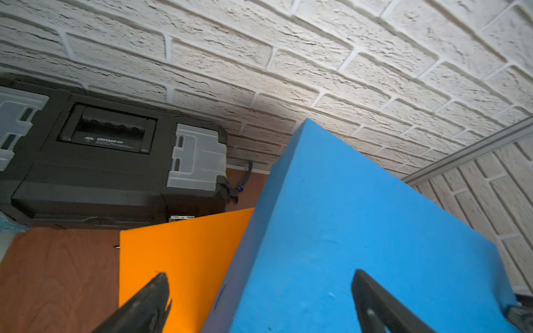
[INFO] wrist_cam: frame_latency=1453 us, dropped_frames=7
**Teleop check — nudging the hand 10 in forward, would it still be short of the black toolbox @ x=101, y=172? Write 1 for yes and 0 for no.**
0

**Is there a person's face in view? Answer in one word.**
No

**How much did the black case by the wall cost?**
I can't tell what the case cost from a photo.

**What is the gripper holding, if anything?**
The gripper doesn't appear to be holding anything, as its dark fingers are apart with nothing clearly gripped between them.

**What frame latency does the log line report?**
1453 us

